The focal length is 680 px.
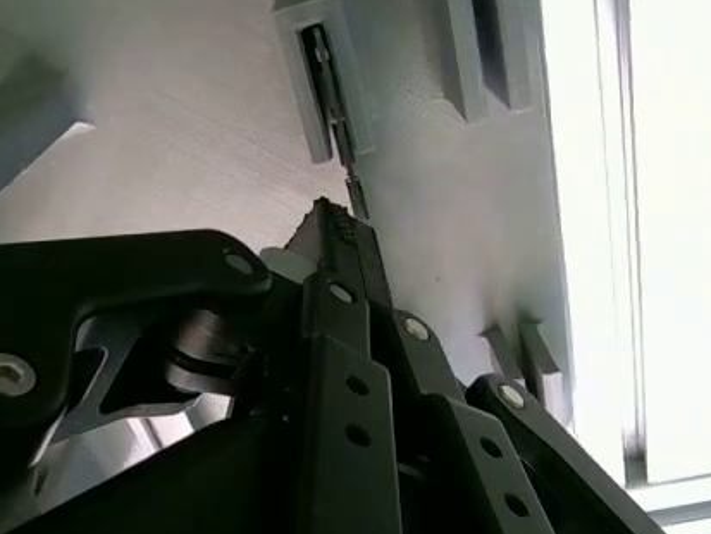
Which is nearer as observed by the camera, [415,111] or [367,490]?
[367,490]

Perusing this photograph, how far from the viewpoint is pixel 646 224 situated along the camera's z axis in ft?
0.672

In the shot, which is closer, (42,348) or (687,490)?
(42,348)

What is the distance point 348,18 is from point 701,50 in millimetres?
90

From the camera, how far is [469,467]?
0.090m

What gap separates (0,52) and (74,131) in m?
0.026

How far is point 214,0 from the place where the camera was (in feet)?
0.533

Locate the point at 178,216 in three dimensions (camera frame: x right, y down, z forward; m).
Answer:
(-0.050, -0.014, 0.188)

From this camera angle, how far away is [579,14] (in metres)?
0.176

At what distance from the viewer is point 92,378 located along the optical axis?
0.096m

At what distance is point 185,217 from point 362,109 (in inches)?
2.52

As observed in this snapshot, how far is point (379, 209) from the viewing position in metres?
0.191

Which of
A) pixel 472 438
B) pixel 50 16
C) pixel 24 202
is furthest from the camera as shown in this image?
pixel 24 202

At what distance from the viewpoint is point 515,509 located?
0.292ft

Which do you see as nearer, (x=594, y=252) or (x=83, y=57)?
(x=83, y=57)

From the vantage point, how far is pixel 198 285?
0.104 metres

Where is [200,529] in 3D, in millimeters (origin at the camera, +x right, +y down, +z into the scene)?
(-16, 27, 69)

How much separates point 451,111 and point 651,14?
0.174ft

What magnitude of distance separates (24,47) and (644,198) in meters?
0.171

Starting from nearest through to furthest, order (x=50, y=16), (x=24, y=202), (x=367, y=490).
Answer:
1. (x=367, y=490)
2. (x=50, y=16)
3. (x=24, y=202)

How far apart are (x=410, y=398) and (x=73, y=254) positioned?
0.057 m

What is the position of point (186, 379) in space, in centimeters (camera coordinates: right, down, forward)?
(-2.8, 1.9, 11.0)

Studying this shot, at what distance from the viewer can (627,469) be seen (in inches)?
10.03
